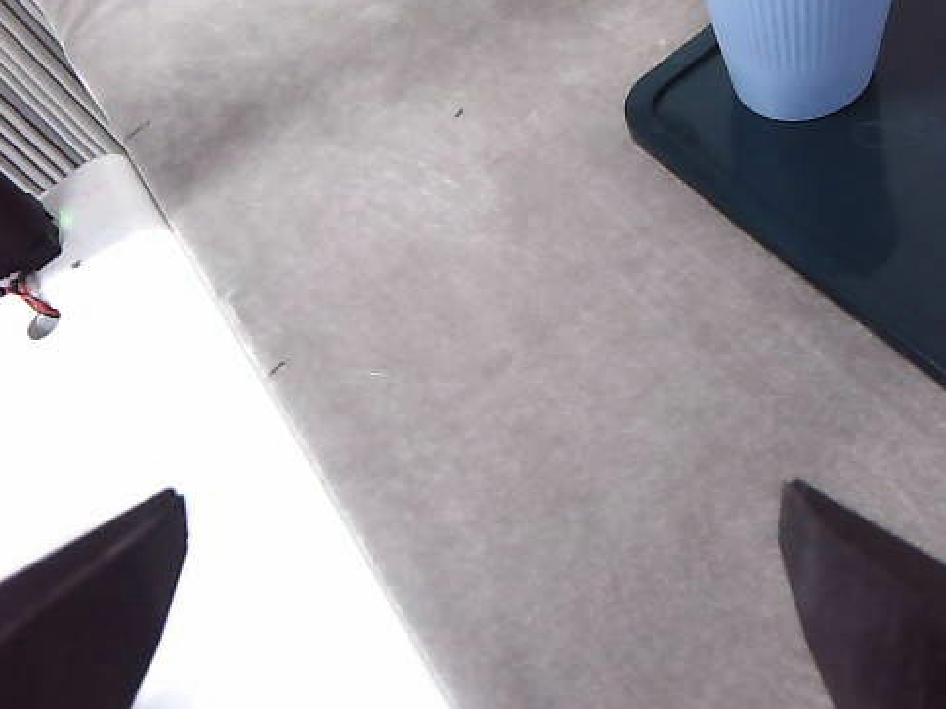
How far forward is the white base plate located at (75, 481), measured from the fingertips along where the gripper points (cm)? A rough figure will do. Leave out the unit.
24
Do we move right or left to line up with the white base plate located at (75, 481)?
left
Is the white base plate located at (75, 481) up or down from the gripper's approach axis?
down
